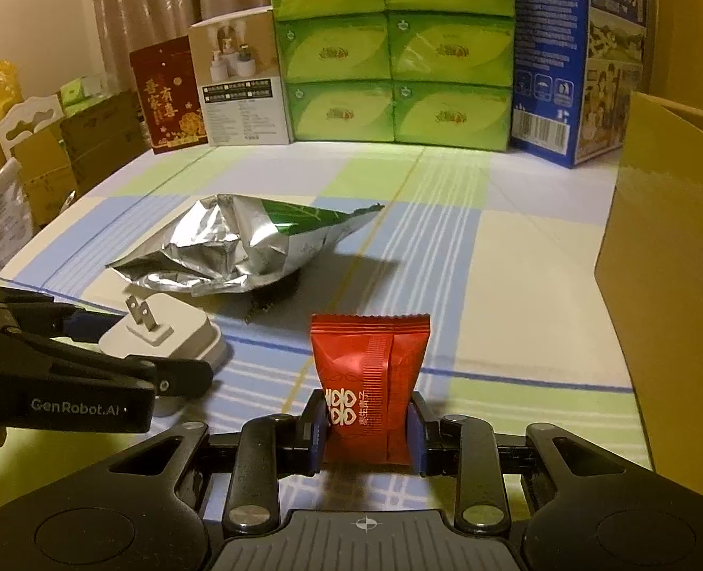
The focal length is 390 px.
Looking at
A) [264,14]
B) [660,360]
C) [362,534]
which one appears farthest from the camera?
[264,14]

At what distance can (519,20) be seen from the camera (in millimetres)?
338

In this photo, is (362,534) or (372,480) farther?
(372,480)

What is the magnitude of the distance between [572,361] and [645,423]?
0.181 ft

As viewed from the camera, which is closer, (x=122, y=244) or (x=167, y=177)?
(x=122, y=244)

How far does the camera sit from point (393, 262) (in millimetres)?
272

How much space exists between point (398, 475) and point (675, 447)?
122 millimetres

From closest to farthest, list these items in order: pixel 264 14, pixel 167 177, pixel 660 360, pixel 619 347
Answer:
pixel 660 360 < pixel 619 347 < pixel 264 14 < pixel 167 177

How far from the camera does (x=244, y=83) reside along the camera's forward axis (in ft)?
1.475

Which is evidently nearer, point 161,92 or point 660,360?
point 660,360

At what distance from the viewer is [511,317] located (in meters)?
0.220

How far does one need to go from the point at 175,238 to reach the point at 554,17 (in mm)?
408

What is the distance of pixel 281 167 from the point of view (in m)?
0.431

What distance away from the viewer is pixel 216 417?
185 millimetres

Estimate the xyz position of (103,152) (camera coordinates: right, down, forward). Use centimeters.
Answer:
(-76.2, -41.7, 100.6)

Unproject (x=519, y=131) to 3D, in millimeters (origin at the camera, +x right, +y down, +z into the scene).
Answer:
(195, -183, 415)

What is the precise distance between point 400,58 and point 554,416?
0.384 metres

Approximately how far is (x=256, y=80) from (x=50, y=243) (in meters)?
0.317

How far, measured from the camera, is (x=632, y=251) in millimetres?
178

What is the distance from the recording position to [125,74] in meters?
1.456

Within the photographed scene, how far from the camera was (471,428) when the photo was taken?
3.49 inches

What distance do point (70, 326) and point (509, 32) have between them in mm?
450

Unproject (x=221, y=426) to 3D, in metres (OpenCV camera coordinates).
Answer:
(-0.064, 0.069, 0.181)
